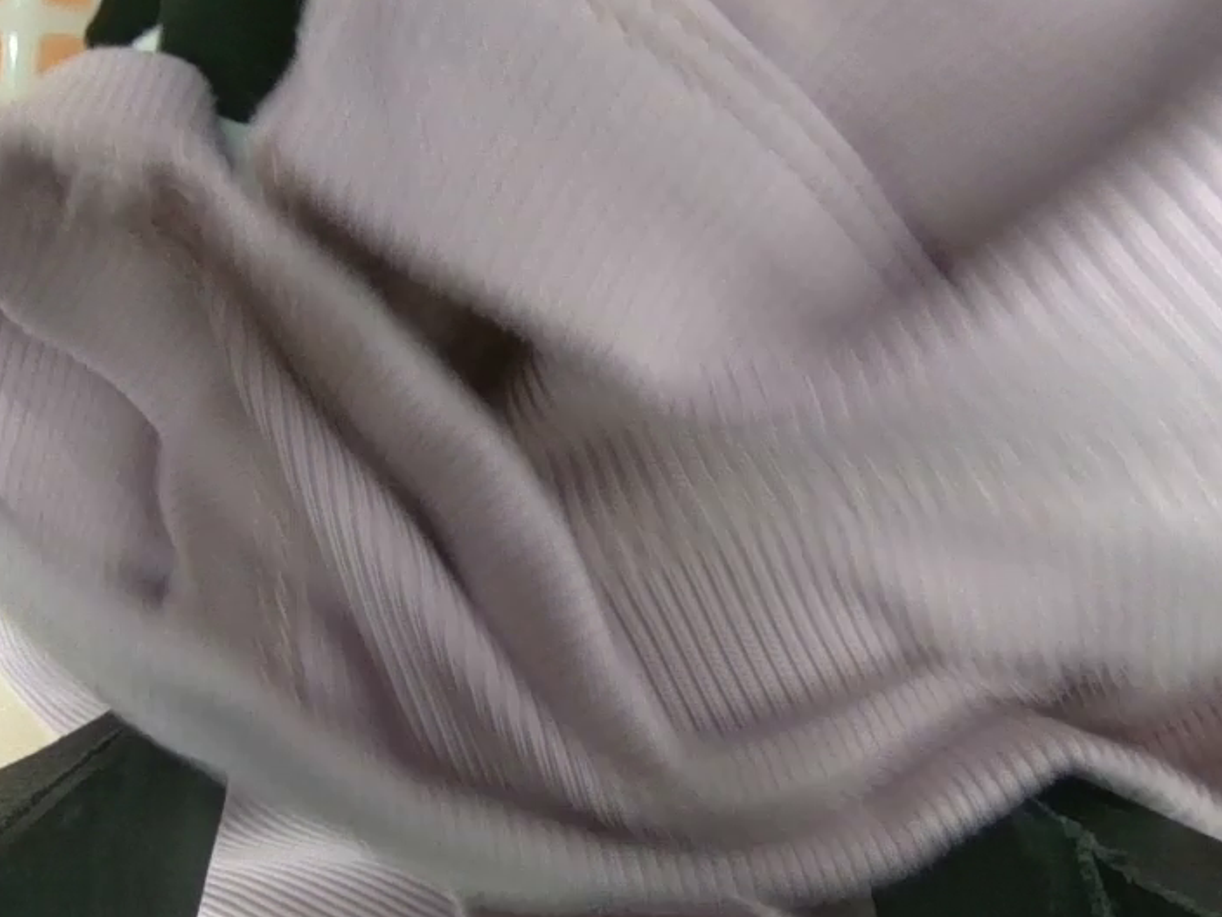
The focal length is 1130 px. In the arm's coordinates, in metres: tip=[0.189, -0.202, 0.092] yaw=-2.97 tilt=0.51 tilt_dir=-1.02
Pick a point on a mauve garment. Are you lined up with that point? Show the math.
Mauve garment: pixel (858, 382)
Going straight down, the gripper lands at: (541, 705)
Gap right in the image ≈ 0.032 m
Gap up in the image ≈ 0.056 m
Image right, in the arm's axes = (cos(yaw), sin(yaw)) = (cos(-2.97), sin(-2.97)) = (-0.985, -0.171)
Image up, in the arm's axes = (-sin(yaw), cos(yaw)) = (0.171, -0.985)
Move = gap right × image right + gap up × image up = 0.032 × (-0.985, -0.171) + 0.056 × (0.171, -0.985) = (-0.022, -0.061) m
Goal = tip + move = (0.189, -0.202) + (-0.022, -0.061) = (0.167, -0.263) m
Distance to move = √((-0.022)² + (-0.061)²) = 0.065 m
Lined up (within 0.02 m)? 0.065 ≥ 0.02, so no
